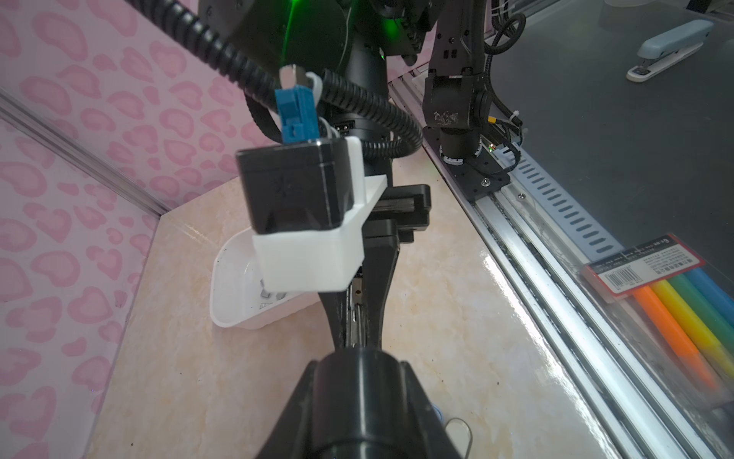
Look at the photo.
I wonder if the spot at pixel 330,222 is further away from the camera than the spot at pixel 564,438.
No.
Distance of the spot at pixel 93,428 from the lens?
17.8 inches.
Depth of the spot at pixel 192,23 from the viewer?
2.9 inches.
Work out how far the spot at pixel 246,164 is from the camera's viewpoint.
2.9 inches.
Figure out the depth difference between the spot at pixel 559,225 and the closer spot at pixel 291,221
10.7 inches.
